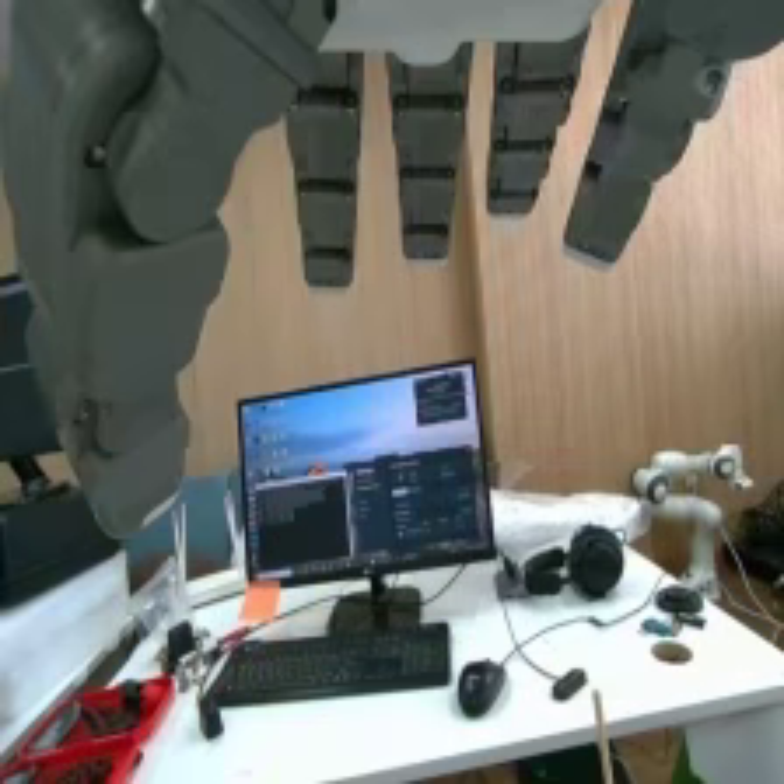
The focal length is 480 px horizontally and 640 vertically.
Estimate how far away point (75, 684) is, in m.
1.01
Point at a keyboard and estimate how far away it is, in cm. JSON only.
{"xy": [397, 659], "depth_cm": 85.5}
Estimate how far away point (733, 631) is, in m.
0.81
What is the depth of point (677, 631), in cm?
83.2
